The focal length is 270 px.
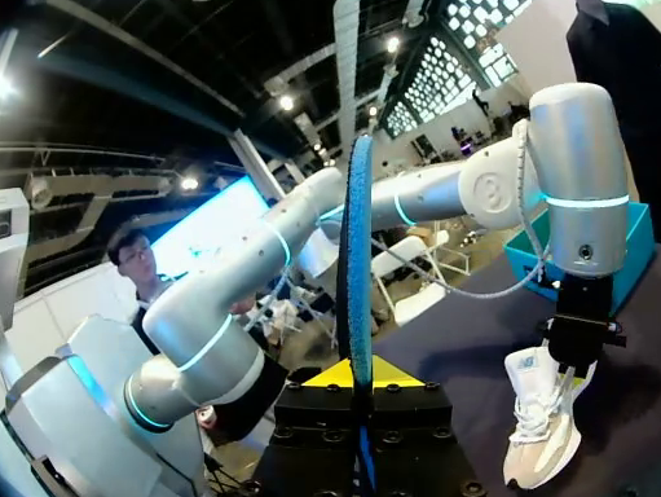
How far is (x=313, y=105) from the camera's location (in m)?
7.080

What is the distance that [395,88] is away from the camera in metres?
6.910

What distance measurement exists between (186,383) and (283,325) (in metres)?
4.088

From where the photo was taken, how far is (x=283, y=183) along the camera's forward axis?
7744 mm

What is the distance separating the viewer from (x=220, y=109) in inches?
216.14

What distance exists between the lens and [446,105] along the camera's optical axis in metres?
6.576

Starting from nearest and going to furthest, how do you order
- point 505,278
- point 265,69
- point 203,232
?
point 505,278, point 203,232, point 265,69

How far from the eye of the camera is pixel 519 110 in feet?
17.316

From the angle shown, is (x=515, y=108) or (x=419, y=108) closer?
(x=515, y=108)

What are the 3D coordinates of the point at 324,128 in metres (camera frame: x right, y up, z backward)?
(-0.263, 3.521, -7.503)

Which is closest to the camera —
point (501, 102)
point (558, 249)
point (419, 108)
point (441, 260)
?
point (558, 249)

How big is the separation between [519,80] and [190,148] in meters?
8.262

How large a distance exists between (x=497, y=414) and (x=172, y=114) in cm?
604.7

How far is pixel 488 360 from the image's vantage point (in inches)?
21.25

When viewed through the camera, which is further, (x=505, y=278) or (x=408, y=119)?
(x=408, y=119)

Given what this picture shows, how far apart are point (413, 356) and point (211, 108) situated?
642.0 cm

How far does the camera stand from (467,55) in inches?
208.52

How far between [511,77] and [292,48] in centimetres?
536.1

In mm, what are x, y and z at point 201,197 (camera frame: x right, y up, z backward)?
(-3323, 1301, -6324)

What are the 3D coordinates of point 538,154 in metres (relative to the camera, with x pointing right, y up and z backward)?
(0.196, 0.094, -0.194)

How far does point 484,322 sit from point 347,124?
7708 millimetres

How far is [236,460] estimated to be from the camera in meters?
1.964

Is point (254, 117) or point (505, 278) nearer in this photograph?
point (505, 278)
